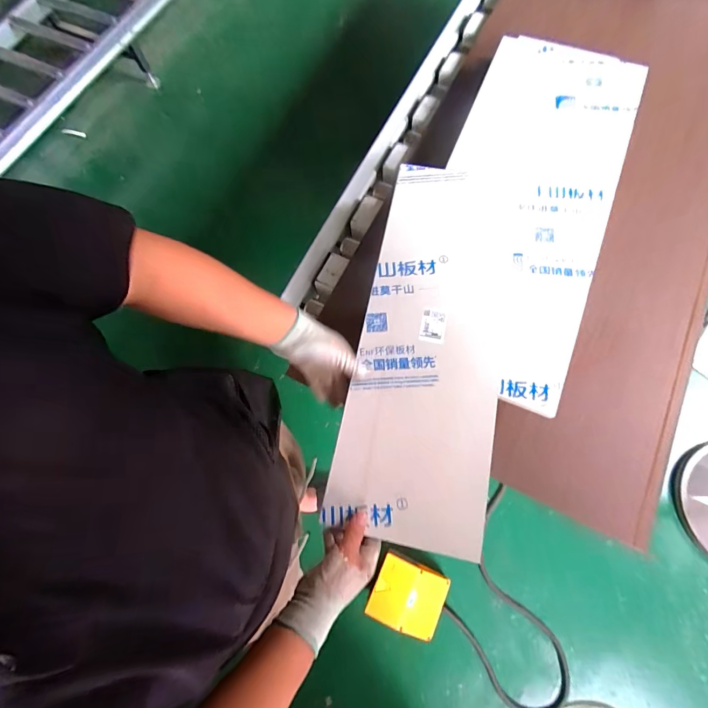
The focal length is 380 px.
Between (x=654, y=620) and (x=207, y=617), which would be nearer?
(x=207, y=617)

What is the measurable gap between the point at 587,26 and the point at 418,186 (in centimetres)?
76.4

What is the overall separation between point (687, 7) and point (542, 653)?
6.007 feet

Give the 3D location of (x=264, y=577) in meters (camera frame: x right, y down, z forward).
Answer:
(-0.089, 0.224, 0.391)

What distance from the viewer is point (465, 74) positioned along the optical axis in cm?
91.2

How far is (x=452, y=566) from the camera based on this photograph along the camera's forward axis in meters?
1.33

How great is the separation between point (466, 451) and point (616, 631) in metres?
1.15

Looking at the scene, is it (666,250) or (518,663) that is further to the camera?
(518,663)

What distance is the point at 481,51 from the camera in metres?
0.97

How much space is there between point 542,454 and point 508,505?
0.96m

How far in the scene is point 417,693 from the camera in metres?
1.19

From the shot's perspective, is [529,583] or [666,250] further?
[529,583]

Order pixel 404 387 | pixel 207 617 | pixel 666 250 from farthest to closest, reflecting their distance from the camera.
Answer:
pixel 666 250 > pixel 404 387 > pixel 207 617

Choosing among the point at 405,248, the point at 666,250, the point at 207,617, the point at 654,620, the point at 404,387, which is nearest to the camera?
the point at 207,617

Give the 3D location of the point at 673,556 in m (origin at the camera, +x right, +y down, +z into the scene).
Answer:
(1.017, 0.643, 1.221)

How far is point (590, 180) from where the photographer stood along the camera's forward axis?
0.71 m

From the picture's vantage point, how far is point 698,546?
1.26 m

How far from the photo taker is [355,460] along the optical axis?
1.896 feet

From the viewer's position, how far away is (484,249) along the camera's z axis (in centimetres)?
68.0

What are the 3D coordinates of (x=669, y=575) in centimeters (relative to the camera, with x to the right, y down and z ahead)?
(97.9, 68.4, 119.4)

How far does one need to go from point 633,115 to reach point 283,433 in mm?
927

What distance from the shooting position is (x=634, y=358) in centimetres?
69.6

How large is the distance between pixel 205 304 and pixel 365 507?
34.9 centimetres
